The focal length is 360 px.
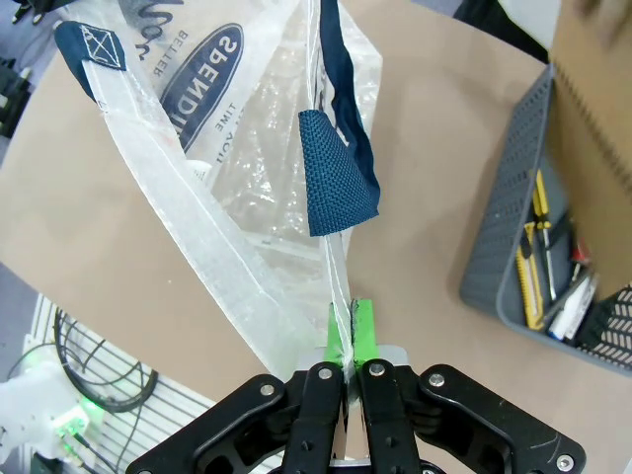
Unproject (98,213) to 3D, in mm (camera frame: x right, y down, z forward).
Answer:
(-299, -42, 425)

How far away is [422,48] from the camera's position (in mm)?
404

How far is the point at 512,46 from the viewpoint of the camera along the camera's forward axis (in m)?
0.39

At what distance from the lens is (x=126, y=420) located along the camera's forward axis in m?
0.55

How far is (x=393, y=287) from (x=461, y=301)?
8.4 cm

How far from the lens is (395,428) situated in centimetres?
7.8

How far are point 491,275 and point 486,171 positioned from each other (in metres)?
0.15

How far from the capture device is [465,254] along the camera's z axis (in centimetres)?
39.2

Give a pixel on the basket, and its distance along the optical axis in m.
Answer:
(504,248), 0.294 m

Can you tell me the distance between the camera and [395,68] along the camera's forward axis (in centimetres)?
40.9

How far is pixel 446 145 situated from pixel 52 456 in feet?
2.85

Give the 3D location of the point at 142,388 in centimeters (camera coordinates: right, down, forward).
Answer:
(-31.1, 25.8, 55.1)

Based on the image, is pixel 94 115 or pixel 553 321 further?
pixel 94 115

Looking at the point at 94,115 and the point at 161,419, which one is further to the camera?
the point at 161,419

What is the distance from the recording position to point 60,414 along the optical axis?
48.3cm

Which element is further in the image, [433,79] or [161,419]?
[161,419]

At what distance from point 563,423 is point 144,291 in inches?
23.46

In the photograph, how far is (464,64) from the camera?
15.65 inches
